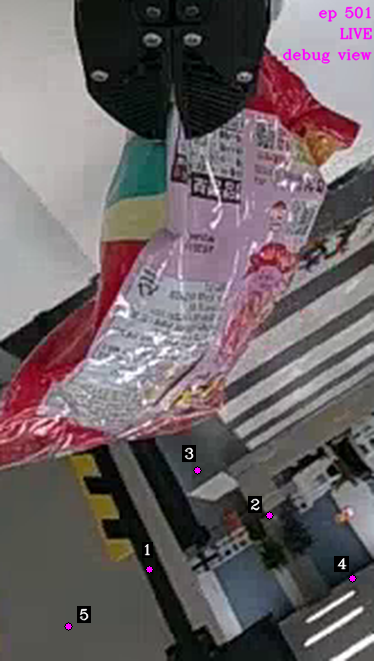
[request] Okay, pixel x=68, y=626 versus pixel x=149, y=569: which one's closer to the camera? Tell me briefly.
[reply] Between pixel x=68, y=626 and pixel x=149, y=569, the one that comes first in depth is pixel x=149, y=569.
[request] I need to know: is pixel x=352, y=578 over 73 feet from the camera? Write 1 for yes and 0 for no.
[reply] 0
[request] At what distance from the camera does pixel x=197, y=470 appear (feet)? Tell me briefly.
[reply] From where the picture was taken, pixel x=197, y=470 is about 18.0 feet away.
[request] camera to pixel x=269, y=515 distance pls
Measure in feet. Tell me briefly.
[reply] The range from the camera to pixel x=269, y=515 is 43.3 feet.
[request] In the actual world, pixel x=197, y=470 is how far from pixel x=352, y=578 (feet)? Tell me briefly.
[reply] Pixel x=197, y=470 and pixel x=352, y=578 sit about 29.2 feet from each other.
